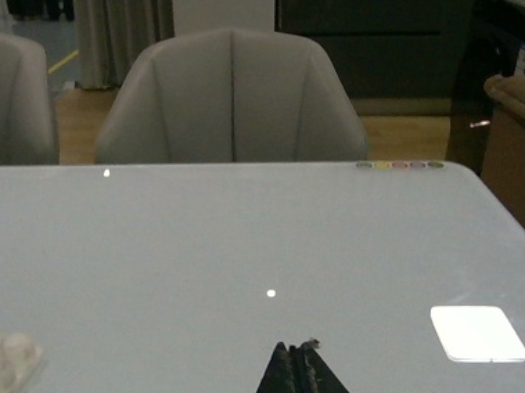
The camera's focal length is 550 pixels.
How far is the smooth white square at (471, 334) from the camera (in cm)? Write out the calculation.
Physical size: about 7.5 cm
Edge pixels: (438, 334), (515, 334)
Size in the image = 515 - 438 = 77 px
Distance = focal length * physical size / size in the image = 550 * 7.5 / 77 = 53.6 cm
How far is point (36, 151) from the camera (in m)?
0.981
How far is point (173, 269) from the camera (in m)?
0.643
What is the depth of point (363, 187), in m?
0.816
